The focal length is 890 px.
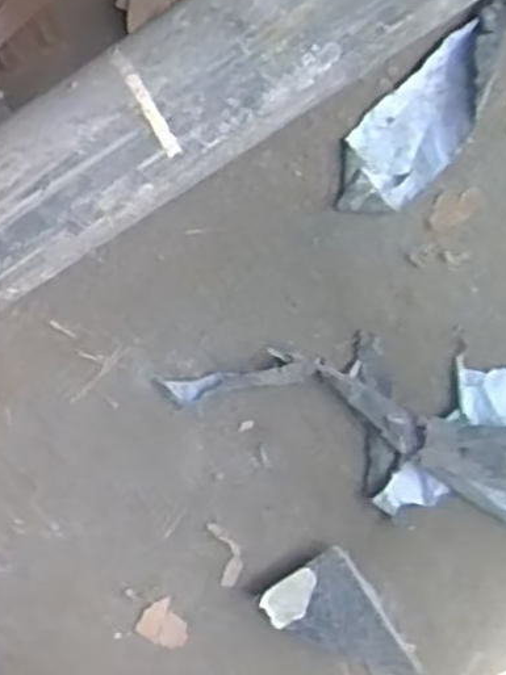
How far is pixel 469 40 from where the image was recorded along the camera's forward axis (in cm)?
48.4

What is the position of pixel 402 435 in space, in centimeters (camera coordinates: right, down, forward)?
(8.4, 5.5, 49.4)

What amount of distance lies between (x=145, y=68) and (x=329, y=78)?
2.18 inches

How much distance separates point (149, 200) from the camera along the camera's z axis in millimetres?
282

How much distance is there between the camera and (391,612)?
51.3cm

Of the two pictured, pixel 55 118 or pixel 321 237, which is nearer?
pixel 55 118

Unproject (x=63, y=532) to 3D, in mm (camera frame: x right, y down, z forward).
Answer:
(-110, 114, 509)

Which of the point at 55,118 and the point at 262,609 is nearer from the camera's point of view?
the point at 55,118

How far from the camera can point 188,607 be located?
1.673ft

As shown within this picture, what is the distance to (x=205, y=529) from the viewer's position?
51.0 centimetres

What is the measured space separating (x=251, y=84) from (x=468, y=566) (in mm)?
336

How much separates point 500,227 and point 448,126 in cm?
6.2

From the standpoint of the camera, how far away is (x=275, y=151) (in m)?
0.493

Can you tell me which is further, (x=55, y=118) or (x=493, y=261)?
(x=493, y=261)

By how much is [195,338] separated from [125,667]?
7.95 inches

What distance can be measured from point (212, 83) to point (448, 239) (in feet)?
0.861

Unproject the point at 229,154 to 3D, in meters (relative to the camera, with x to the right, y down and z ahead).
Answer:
(-0.007, -0.057, 0.284)

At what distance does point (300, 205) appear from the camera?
49.7 centimetres

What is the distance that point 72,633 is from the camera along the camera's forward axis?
1.689ft

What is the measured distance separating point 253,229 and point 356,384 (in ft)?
0.340

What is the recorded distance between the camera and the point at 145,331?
0.502 m
